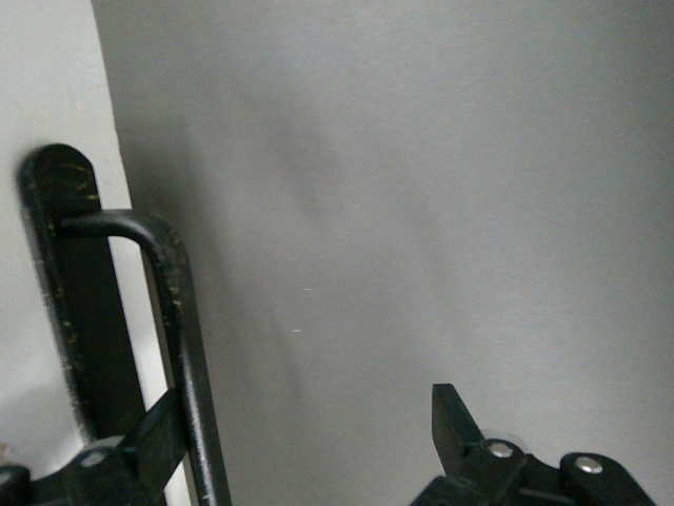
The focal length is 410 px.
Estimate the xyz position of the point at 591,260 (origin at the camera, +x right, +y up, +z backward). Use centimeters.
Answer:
(16.7, -0.2, -27.0)

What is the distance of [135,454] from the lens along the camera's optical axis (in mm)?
113

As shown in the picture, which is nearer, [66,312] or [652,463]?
[66,312]

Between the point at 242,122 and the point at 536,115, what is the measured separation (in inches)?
7.28

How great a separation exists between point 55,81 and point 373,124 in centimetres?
17.2

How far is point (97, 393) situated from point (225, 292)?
0.15m

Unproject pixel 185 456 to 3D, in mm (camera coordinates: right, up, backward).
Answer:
(-57, -74, -149)

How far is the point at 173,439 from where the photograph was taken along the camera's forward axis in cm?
13.3

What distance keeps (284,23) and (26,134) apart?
0.568 ft

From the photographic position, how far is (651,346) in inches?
11.06

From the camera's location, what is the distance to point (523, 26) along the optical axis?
239 mm

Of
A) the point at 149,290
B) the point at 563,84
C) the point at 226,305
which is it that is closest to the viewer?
the point at 149,290

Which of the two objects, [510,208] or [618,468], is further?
[510,208]

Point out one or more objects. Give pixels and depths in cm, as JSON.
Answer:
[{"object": "bar handle", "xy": [174, 338], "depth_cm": 12.7}]

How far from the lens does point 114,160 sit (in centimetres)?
15.2

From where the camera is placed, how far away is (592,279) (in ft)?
0.90

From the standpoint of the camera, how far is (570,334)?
0.928 ft

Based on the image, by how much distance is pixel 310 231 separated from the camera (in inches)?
10.92
